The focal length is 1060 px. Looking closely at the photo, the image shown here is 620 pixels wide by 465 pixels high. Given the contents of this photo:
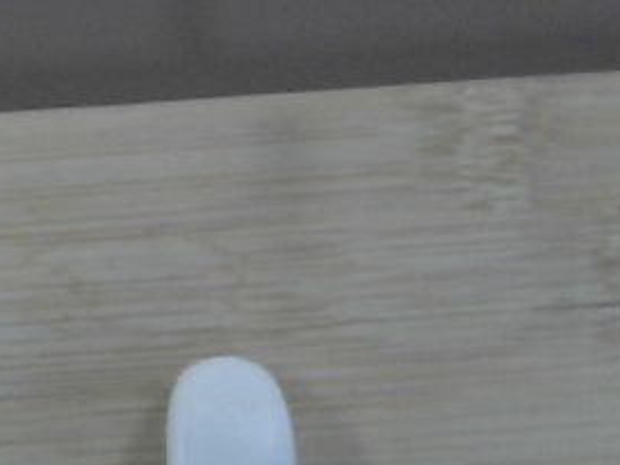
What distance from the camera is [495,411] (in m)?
0.164

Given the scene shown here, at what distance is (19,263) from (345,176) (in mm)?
50

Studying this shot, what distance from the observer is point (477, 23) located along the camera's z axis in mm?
173

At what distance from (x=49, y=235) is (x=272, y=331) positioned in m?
0.036

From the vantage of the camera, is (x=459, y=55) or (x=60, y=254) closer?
(x=60, y=254)

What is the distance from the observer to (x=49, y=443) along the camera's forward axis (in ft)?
0.508

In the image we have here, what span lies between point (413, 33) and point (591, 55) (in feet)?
0.094

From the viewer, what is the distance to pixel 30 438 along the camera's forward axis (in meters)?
0.154

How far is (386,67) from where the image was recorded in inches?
6.78

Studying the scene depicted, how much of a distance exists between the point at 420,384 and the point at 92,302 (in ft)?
0.164

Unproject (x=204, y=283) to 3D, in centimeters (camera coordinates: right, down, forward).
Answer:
(-1.6, 0.8, 15.6)

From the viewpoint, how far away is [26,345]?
0.502 ft

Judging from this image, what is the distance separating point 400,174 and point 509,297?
0.080 ft

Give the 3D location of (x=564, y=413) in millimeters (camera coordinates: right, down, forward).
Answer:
(37, 27, 165)

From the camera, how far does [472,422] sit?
163mm

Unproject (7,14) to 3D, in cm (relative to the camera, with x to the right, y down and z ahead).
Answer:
(-4.8, -3.5, 16.2)

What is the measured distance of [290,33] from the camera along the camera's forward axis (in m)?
0.169

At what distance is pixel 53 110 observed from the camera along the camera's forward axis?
0.497 ft
